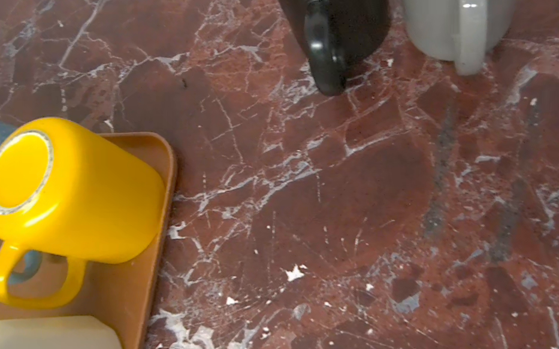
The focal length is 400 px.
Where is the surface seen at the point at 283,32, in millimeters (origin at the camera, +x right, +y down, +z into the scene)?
(3, -119, 352)

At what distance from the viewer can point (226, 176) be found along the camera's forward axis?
0.327 m

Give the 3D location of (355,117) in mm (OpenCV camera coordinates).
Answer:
(58, -41, 304)

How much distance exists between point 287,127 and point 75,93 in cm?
23.8

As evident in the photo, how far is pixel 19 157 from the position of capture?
26.2 cm

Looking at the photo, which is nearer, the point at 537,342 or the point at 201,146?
the point at 537,342

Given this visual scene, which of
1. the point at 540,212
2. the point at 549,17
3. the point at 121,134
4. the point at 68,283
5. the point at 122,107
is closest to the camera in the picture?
the point at 540,212

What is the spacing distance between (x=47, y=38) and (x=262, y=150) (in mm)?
313

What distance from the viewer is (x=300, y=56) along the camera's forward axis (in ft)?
1.109

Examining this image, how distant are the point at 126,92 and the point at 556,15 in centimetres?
36.7

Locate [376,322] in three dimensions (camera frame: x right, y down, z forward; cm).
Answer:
(6.2, 8.7, 25.9)

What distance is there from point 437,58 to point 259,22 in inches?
6.39

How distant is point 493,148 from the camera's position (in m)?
0.264

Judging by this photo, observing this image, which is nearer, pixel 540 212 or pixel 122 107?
pixel 540 212

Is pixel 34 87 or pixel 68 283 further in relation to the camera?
pixel 34 87

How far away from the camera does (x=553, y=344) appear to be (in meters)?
0.224

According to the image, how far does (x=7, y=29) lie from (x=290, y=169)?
1.362 feet

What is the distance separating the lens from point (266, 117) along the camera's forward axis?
33.1 centimetres

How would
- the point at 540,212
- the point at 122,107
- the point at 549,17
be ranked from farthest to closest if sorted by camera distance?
the point at 122,107
the point at 549,17
the point at 540,212

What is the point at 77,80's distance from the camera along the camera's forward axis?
1.382ft

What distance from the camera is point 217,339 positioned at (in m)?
0.291

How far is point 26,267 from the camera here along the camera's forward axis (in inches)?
12.60

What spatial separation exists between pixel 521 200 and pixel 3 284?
0.330 meters
